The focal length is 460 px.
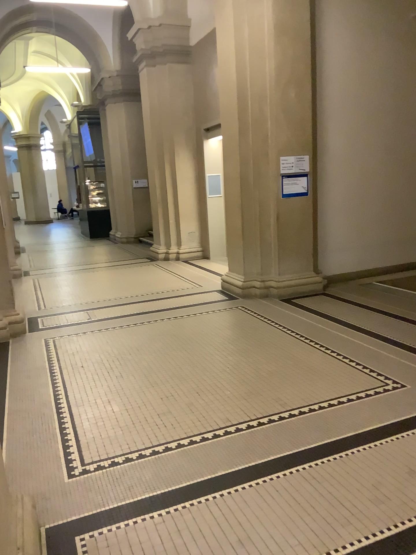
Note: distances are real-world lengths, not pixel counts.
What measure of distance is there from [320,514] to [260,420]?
881mm

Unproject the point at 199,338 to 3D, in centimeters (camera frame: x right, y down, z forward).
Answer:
(-8, 67, 462)

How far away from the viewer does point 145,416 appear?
308 cm

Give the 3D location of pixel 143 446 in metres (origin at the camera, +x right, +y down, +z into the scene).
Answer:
(-0.38, 1.03, 2.71)

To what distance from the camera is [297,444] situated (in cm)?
266

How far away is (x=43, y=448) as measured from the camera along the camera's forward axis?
272 centimetres

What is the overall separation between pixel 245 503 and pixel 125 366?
6.59 feet

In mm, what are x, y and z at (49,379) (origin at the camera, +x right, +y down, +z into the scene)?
(-1283, 881, 3756)

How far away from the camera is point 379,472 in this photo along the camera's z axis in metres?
2.38

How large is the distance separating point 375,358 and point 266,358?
90 cm

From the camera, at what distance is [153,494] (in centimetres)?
229

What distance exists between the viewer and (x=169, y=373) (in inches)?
150

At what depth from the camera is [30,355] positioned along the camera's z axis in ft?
14.3

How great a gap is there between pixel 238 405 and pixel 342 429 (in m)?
0.72

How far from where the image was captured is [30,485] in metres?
2.39

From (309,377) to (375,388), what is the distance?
19.1 inches

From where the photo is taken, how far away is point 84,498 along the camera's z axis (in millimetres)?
2283
